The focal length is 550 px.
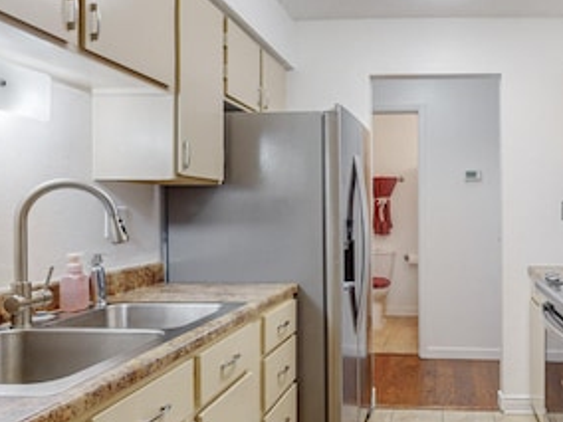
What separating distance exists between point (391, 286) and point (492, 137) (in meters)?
2.01

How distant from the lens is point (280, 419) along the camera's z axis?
2.17 metres

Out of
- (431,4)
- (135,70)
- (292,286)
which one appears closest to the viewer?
(135,70)

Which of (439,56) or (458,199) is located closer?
(439,56)

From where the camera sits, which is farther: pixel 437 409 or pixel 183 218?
pixel 437 409

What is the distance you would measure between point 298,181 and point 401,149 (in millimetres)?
3432

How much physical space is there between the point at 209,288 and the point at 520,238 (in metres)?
1.83

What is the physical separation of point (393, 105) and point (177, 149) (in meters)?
2.79

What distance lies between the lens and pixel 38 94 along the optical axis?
185 cm

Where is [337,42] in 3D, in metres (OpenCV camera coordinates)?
(0.37, -1.02, 3.34)

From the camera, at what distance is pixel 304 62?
340 centimetres

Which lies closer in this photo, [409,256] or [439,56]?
[439,56]

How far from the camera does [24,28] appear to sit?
1358 mm

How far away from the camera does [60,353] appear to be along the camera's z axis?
1.61 metres

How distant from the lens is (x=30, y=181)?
1859mm

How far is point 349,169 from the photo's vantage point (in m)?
2.49

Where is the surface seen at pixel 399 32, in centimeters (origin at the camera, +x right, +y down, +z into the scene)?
(73, -108, 326)

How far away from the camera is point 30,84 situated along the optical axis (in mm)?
1822

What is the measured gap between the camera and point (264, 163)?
2.42 meters

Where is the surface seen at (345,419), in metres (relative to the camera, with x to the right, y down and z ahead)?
(0.30, 0.92, 2.44)

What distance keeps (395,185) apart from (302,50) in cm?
246

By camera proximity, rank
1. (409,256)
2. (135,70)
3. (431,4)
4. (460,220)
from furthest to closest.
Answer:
1. (409,256)
2. (460,220)
3. (431,4)
4. (135,70)

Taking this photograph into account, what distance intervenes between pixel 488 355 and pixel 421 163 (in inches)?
64.5
